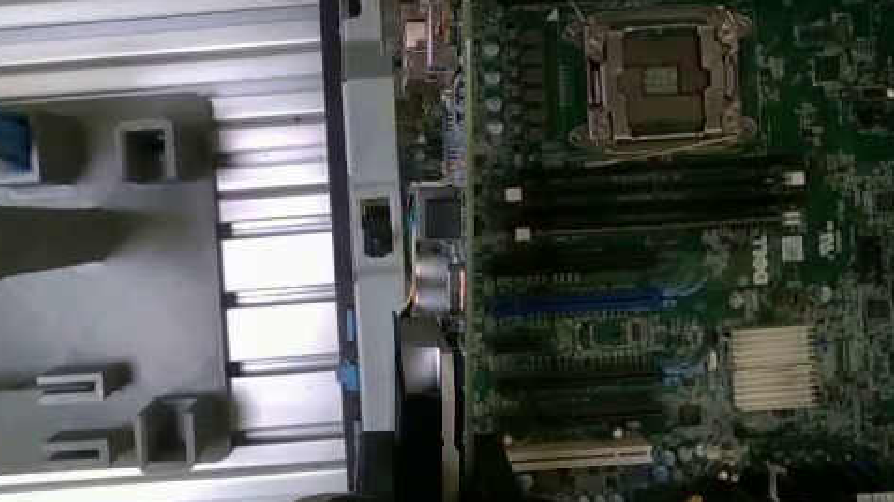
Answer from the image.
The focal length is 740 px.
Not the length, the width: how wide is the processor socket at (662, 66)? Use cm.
8.0 centimeters
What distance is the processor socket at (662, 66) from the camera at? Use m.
0.393 meters
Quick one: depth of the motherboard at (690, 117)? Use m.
0.393 meters
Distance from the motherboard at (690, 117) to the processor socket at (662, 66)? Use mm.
31 millimeters
